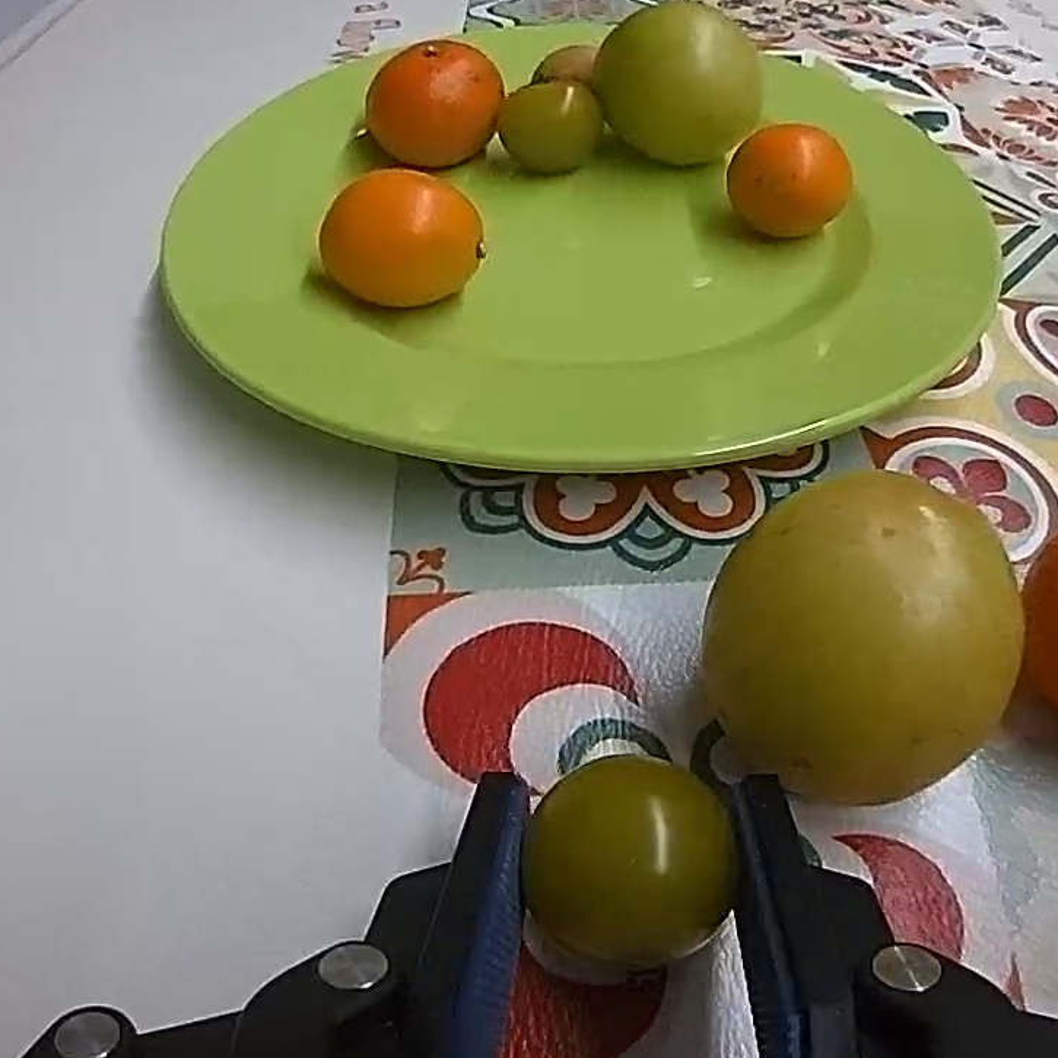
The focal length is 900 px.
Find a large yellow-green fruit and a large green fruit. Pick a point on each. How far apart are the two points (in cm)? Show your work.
Large yellow-green fruit: at (860, 625), depth ~ 11.2 cm
Large green fruit: at (674, 78), depth ~ 21.8 cm
Difference in the image plane ~ 14.2 cm
Depth difference = 21.8 - 11.2 = 10.6 cm
Straight-line distance = sqrt(difference in the image plane**2 + depth difference**2) = sqrt(14.2**2 + 10.6**2) = 17.7 cm
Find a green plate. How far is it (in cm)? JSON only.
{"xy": [625, 329], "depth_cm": 20.1}
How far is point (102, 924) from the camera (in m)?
0.120
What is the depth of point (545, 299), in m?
0.207
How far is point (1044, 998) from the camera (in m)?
0.122
